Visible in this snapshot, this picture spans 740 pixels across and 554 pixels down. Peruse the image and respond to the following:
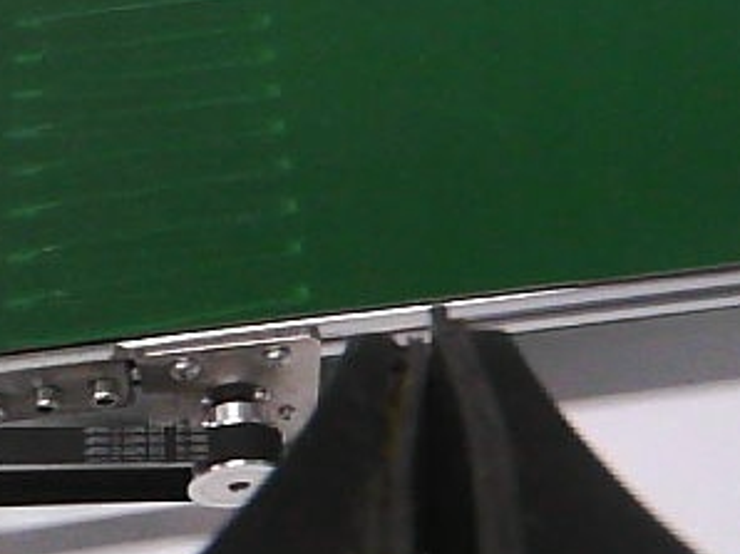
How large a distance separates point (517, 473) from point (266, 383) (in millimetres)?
261

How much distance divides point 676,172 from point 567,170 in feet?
0.108

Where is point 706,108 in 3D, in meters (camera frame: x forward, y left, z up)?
(0.374, -0.105, 0.052)

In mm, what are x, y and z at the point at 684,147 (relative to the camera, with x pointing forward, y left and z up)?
(365, -96, 39)

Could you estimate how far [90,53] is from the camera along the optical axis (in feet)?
1.251

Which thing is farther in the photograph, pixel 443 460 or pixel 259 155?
pixel 259 155

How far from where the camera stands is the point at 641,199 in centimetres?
35.5

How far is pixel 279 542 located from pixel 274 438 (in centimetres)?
26.9

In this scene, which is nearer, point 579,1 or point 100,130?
point 100,130

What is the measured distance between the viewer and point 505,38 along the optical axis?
387mm

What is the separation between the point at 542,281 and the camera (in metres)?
0.341

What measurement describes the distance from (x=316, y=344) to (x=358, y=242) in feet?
0.103

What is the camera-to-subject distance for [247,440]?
342mm

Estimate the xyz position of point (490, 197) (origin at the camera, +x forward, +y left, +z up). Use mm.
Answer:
(355, -35, 23)

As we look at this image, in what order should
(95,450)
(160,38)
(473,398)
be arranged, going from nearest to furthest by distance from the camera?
(473,398) → (95,450) → (160,38)

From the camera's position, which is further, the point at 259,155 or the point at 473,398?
the point at 259,155

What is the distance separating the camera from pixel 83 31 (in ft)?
1.267

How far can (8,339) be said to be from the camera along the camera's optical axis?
1.078 feet

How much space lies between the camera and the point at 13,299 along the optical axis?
1.099ft

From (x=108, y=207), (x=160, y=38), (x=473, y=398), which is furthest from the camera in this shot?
(x=160, y=38)

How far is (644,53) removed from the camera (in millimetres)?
385

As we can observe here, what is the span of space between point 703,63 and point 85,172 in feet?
0.641

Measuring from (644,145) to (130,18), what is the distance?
168mm
